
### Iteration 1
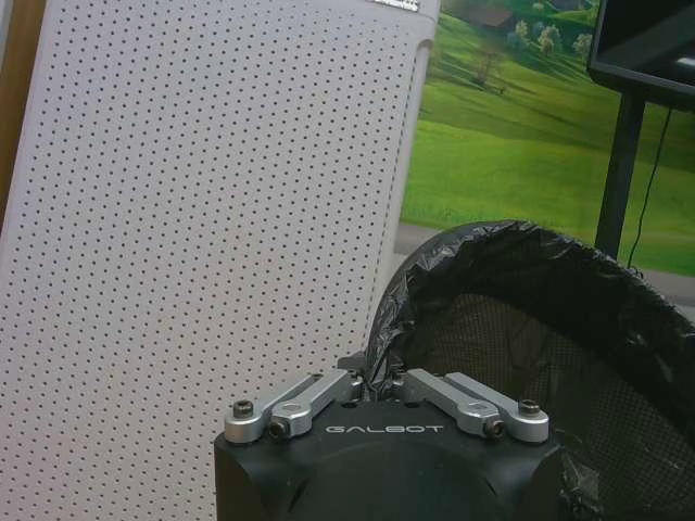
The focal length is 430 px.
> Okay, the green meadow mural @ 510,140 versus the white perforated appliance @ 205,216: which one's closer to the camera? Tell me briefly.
Closer: the white perforated appliance
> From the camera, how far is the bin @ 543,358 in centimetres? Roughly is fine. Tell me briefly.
Its depth is about 29 centimeters.

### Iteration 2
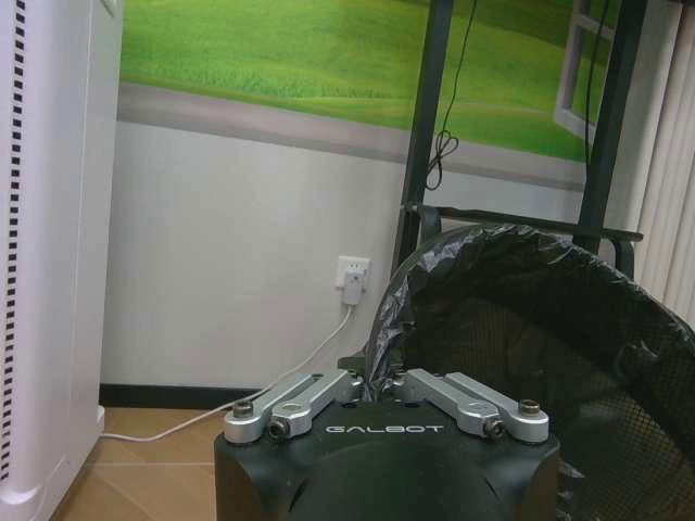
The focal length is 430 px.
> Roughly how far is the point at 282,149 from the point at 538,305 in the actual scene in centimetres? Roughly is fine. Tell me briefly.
Around 88 centimeters.
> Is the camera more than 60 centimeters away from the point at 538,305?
Nope
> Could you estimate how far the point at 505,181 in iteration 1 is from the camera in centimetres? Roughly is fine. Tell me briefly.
About 119 centimeters from the camera.

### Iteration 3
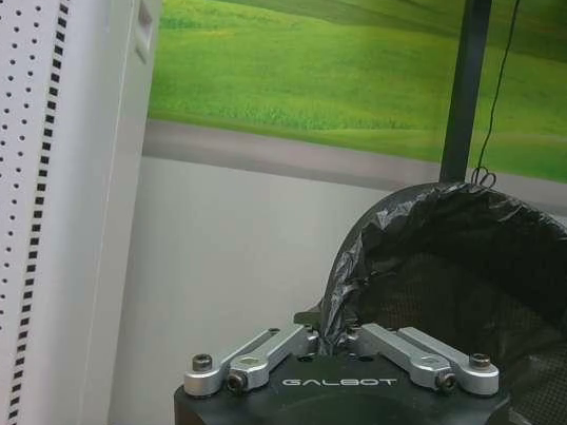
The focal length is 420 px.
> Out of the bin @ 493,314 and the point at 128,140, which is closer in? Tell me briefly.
The bin @ 493,314, I think.
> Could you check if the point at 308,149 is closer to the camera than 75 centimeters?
Nope
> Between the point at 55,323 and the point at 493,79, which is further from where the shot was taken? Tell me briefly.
The point at 493,79 is the farther one.
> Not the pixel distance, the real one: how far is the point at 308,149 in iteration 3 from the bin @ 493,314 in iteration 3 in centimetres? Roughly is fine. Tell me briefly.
About 74 centimeters.
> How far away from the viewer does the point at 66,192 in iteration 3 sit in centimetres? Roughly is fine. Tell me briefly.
Approximately 45 centimeters.
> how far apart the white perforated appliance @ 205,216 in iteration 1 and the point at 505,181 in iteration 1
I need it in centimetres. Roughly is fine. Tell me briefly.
It comes to 88 centimeters.
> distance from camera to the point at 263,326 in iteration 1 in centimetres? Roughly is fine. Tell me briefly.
Around 62 centimeters.
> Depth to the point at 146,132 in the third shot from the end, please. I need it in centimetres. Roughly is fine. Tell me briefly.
61 centimeters from the camera.
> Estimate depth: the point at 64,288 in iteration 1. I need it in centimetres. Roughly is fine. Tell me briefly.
Around 60 centimeters.
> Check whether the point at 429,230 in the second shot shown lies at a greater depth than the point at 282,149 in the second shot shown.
Nope
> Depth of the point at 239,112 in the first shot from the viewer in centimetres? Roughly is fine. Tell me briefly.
About 62 centimeters from the camera.
